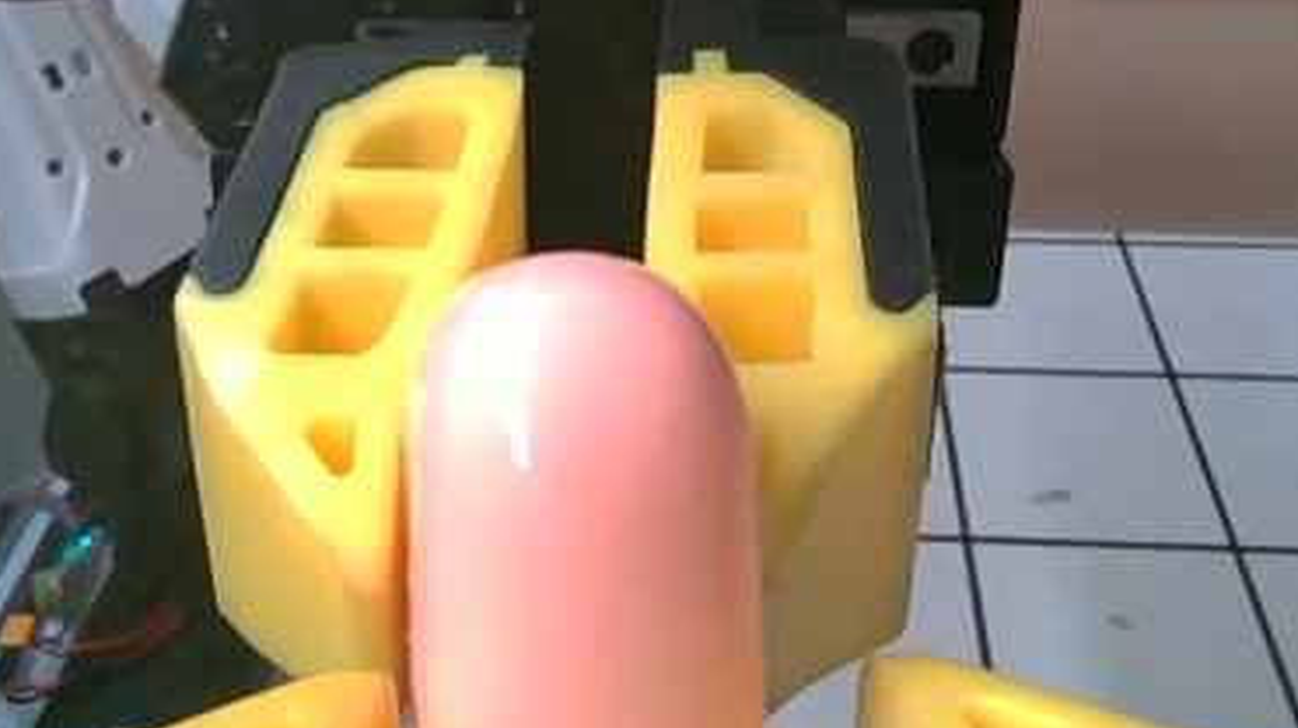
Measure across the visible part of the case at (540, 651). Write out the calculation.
True span ≈ 2.1 cm
Edge pixels: (407, 651), (760, 651)
Span in the image = 760 - 407 = 353 px
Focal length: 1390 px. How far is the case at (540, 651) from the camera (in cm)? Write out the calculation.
Depth = focal length * true span / span in the image = 1390 * 2.1 / 353 = 8.3 cm
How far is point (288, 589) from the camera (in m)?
0.108
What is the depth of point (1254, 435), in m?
0.569
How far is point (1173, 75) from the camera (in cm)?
72.0
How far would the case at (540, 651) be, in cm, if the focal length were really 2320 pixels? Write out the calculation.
Depth = focal length * true span / span in the image = 2320 * 2.1 / 353 = 13.8 cm
